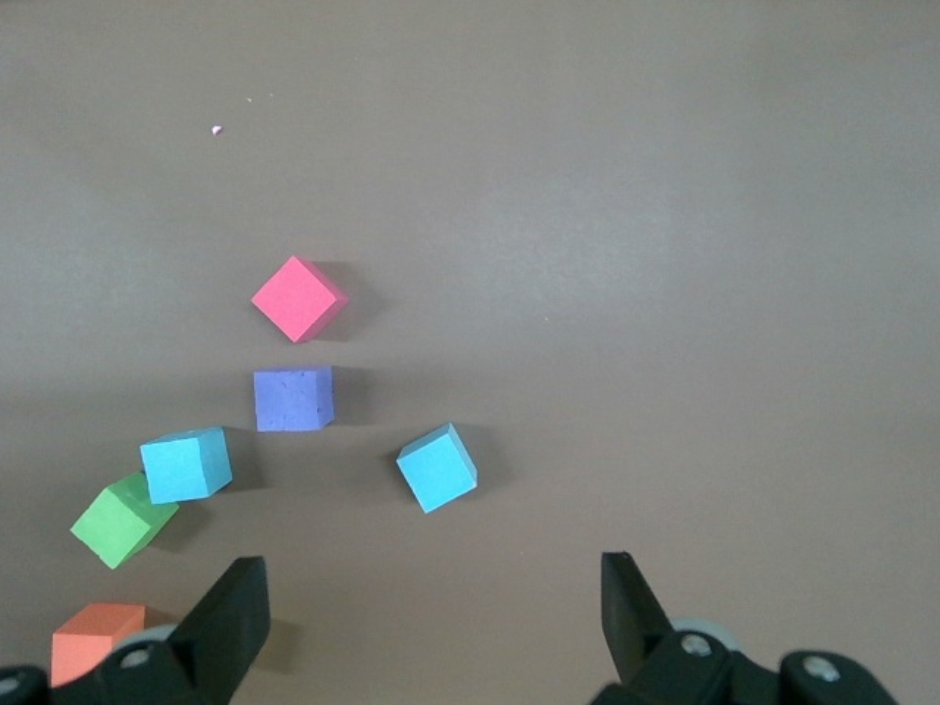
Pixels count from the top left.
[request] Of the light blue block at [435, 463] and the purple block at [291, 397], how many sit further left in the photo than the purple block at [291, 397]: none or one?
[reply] none
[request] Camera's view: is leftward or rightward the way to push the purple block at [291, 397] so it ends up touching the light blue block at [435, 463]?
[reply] rightward
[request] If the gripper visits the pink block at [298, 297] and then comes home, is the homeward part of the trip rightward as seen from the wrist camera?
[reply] yes
